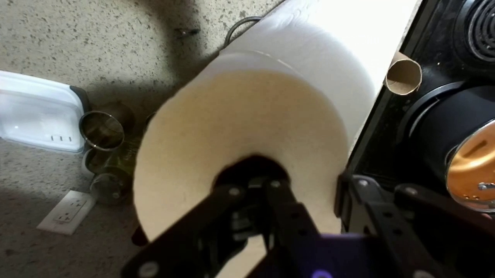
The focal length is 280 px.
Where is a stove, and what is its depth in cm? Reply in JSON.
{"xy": [449, 43], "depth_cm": 55.8}
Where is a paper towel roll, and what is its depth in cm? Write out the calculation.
Pixel: (241, 114)
Edges: (137, 157), (348, 149)
Apparent span = √((348 - 137)² + (157 - 149)²) = 211 px
True span ≈ 9.9 cm
Distance = focal length × true span / apparent span = 280 × 9.9 / 211 = 13.1 cm
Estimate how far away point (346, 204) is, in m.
0.135
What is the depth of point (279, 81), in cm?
12.2
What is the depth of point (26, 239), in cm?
53.1
